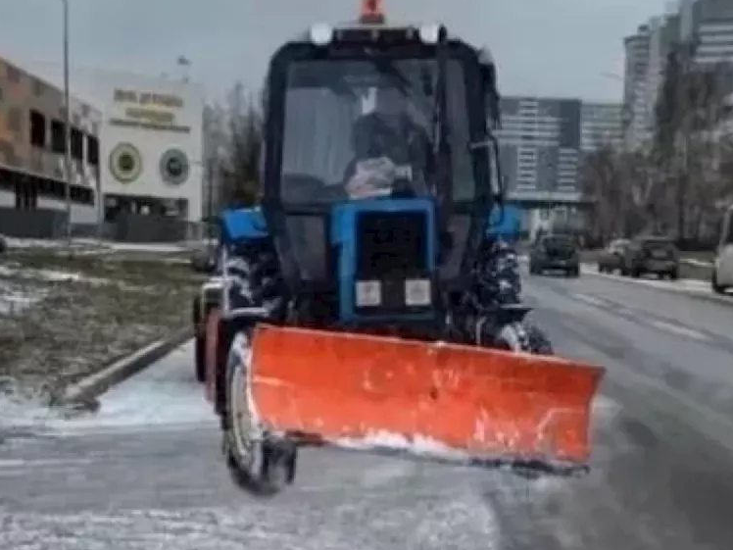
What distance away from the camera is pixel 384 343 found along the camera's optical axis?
8.40 metres

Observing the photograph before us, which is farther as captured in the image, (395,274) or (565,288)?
(565,288)

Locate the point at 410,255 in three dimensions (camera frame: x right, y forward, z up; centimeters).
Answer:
(30, 970, 13)

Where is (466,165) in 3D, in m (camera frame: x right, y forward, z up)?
(0.72, 10.28, 0.79)

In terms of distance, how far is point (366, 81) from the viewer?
10299mm

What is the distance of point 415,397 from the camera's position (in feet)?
27.5

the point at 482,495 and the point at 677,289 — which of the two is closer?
the point at 482,495

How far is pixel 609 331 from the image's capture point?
2441cm

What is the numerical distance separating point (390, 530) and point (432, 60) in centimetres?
382

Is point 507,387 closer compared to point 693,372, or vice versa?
point 507,387

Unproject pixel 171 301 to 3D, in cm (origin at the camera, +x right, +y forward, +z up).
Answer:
(-393, 2840, -53)

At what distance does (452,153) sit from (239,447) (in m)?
2.65

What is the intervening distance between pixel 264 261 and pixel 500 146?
76.0 inches

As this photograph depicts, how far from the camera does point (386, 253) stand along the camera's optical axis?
9703 millimetres

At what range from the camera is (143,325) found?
21678 millimetres

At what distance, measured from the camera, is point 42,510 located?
8.38m

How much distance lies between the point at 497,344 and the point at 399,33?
234 centimetres

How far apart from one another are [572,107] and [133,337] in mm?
63737

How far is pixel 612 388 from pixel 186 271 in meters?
28.6

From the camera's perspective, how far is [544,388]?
327 inches

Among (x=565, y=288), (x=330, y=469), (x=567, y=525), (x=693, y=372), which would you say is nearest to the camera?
(x=567, y=525)

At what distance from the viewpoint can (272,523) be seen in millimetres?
8034

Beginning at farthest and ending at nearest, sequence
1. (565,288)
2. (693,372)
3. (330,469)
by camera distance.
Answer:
(565,288)
(693,372)
(330,469)
